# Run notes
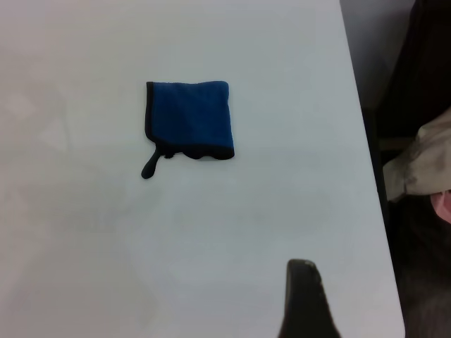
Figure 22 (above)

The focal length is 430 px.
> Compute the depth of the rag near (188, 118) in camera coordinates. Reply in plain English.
Seen from the camera, the rag near (188, 118) lies at a depth of 0.563 m.
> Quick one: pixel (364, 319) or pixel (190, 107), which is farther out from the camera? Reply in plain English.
Between pixel (190, 107) and pixel (364, 319), the one lying at greater depth is pixel (190, 107).
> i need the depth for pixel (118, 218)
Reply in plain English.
The scene depth at pixel (118, 218) is 0.501 m.
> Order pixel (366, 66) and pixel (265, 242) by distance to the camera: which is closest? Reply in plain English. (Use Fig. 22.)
Weighing pixel (366, 66) against pixel (265, 242) for camera distance, the nearer is pixel (265, 242).
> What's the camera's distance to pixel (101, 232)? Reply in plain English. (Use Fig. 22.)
Pixel (101, 232) has a depth from the camera of 0.492 m.
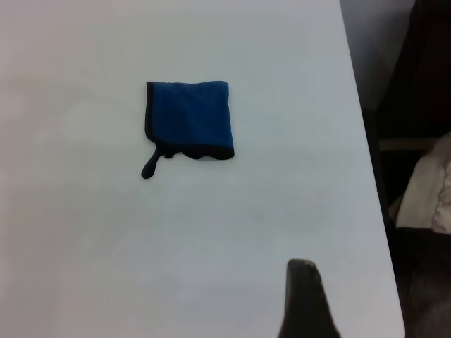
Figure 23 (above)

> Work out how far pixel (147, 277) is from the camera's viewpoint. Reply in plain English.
Pixel (147, 277) lies at roughly 0.469 m from the camera.
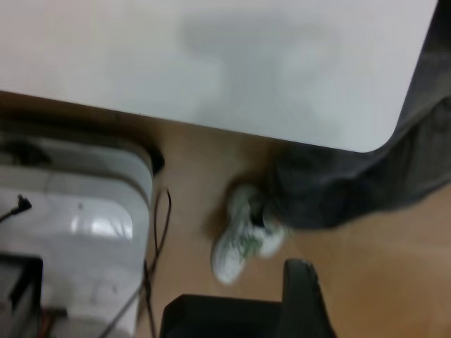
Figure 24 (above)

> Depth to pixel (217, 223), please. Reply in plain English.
From the lens, pixel (217, 223) is about 1.144 m away.
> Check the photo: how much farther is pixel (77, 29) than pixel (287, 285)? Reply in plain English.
Depth-wise, pixel (77, 29) exceeds pixel (287, 285) by 0.246 m.
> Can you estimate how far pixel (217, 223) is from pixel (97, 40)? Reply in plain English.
Between pixel (97, 40) and pixel (217, 223), the distance is 0.828 m.
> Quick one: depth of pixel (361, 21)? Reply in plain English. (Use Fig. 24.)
Judging by eye, pixel (361, 21) is 0.383 m from the camera.
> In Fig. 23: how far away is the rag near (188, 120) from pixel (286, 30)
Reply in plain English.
The direct distance between pixel (286, 30) and the rag near (188, 120) works out to 0.224 m.
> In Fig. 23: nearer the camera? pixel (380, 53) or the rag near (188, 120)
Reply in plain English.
Between pixel (380, 53) and the rag near (188, 120), the one more in the foreground is the rag near (188, 120).
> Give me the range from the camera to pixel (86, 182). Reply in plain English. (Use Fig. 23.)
From the lens, pixel (86, 182) is about 0.523 m away.
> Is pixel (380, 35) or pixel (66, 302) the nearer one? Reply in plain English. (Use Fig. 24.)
Comparing how far pixel (380, 35) and pixel (66, 302) are from the camera, the nearer is pixel (380, 35).
